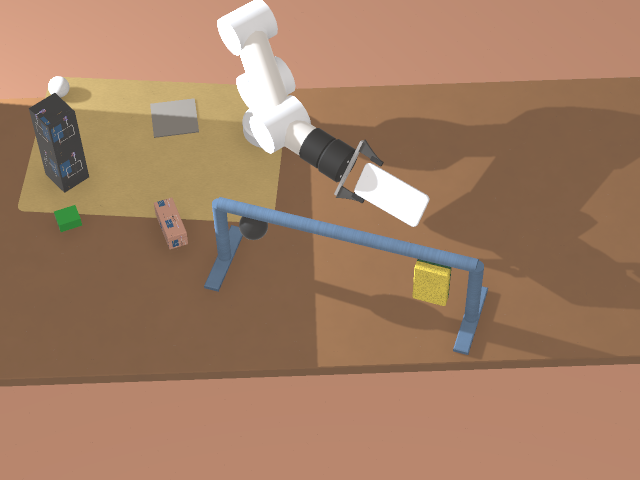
Guess how far the box @ 171,223 is from the lens. Report lengths in meters.
Answer: ~3.00 m
Guess how far the sponge @ 431,282 is from the lens. Report lengths in meters.
Answer: ~2.80 m
Guess how far pixel 75,215 is from the lens. Report lengths in meters.
Answer: ~3.04 m
Guess how far pixel 162,110 is from the lens. Report lengths in meters.
Answer: ~3.24 m
Guess how far the ball @ 252,228 is from the lens. Report lengths in meters.
Answer: ~2.84 m
Guess how far pixel 56,162 is from the lens. Report lengths in meters.
Answer: ~3.03 m
distance from the ball @ 252,228 to pixel 212,170? Report lengths in meters.
Answer: ~0.33 m
the camera and pixel 212,170 less than 7 m apart?
Answer: yep
